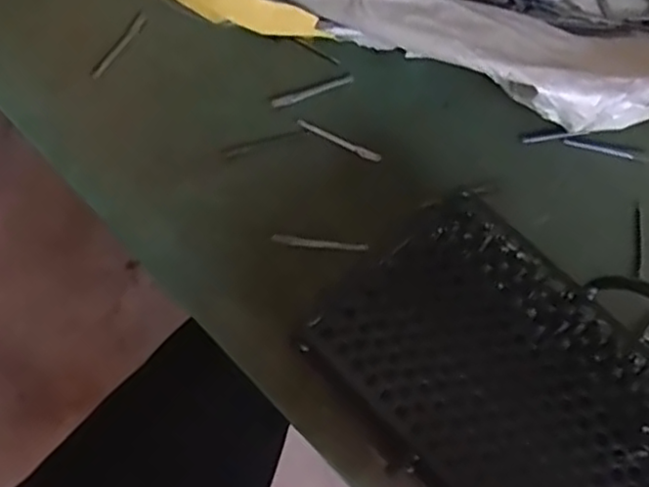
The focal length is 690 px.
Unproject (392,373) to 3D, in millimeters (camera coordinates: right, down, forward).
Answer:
(38, 72, 387)

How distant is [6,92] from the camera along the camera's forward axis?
0.509 m

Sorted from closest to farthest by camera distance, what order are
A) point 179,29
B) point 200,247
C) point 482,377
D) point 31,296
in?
point 482,377
point 200,247
point 179,29
point 31,296

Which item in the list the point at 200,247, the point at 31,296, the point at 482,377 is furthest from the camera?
the point at 31,296

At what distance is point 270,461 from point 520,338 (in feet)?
0.833

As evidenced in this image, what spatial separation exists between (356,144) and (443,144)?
6.3 centimetres

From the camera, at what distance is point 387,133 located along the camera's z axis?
0.518 m

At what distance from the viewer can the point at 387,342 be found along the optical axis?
393 mm

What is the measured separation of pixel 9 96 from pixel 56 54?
52 millimetres

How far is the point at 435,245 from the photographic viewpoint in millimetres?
411

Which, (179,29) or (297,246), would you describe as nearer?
(297,246)

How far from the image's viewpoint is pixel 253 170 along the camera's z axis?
0.506 m

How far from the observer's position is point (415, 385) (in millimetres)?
384

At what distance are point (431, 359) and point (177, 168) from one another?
0.235 metres

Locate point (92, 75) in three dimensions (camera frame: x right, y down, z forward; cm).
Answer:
(-18.0, -13.0, 53.0)

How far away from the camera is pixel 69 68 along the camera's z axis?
0.529 m

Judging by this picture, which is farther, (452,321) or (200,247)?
(200,247)

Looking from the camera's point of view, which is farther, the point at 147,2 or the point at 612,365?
the point at 147,2

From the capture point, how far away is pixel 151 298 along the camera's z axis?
111.2 centimetres

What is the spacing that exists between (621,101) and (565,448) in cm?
24.0

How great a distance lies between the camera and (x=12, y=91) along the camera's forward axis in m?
0.510

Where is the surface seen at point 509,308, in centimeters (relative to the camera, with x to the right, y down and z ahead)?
(10.4, 3.7, 39.4)

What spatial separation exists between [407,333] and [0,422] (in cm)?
86.2
